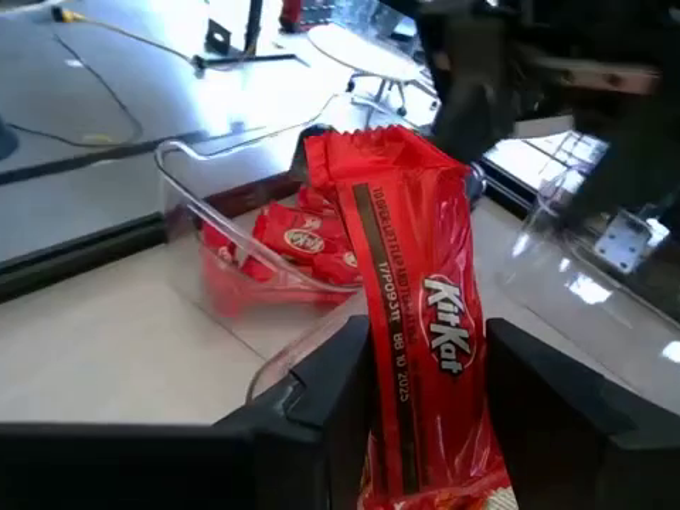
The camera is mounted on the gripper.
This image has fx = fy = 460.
From where the picture was taken, point x=114, y=119 is about 202.6 centimetres away.
Of the two, point x=531, y=265 and point x=135, y=74, the one nearest the camera is point x=531, y=265.
Point x=64, y=335 has a depth from the camera of 30.7 centimetres.
